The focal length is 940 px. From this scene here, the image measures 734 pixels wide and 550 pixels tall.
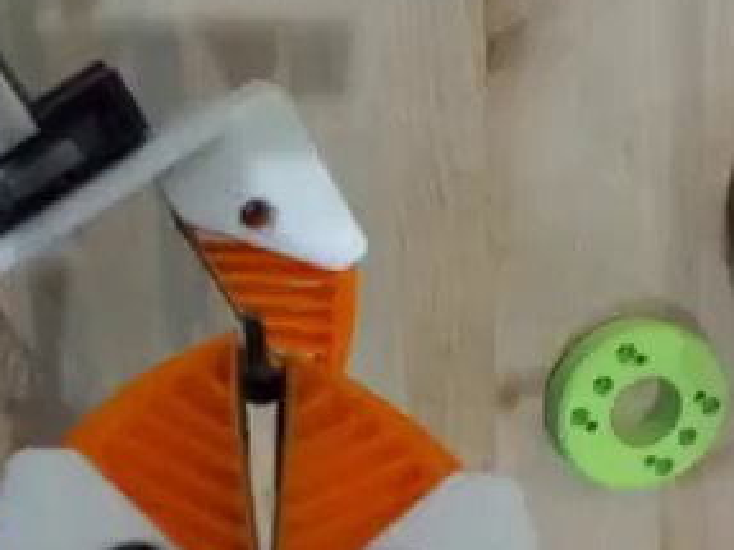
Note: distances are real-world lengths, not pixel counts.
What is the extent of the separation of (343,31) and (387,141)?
53 mm

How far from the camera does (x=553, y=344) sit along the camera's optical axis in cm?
48.6

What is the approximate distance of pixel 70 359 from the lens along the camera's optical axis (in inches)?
16.63

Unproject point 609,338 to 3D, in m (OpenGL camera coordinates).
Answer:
(0.116, -0.032, -0.472)

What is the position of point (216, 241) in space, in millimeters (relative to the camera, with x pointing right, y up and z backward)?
(-41, 9, -254)

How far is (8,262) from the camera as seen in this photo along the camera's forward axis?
219mm

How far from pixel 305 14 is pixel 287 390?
27.3 cm

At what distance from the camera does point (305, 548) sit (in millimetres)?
148

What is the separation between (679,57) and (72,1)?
0.914 feet

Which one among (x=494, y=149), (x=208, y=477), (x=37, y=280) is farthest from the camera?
(x=494, y=149)

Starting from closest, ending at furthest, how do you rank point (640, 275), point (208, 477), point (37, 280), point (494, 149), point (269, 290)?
point (208, 477) → point (269, 290) → point (37, 280) → point (494, 149) → point (640, 275)

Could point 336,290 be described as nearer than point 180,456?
No

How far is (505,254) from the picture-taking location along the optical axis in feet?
1.532

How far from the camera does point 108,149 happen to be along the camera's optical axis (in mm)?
223

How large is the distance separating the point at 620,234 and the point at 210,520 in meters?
0.366

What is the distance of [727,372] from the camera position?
516 mm

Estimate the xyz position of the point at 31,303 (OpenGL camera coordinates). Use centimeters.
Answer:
(-15.3, -1.3, -41.2)

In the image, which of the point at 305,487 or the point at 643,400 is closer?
the point at 305,487

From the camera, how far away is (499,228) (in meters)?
0.463

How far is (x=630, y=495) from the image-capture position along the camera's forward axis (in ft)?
1.706

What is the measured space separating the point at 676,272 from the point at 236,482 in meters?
0.379

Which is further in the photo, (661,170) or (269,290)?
(661,170)

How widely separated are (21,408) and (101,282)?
0.236 feet
